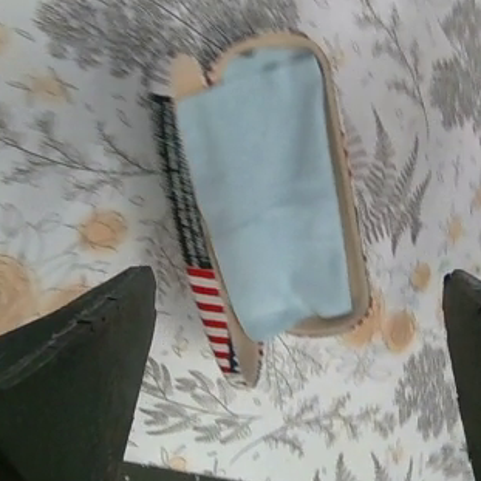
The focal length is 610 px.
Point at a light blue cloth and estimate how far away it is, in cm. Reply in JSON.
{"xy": [255, 136], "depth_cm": 30.0}
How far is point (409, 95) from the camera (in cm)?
37.9
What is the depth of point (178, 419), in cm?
31.2
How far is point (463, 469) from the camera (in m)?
0.470
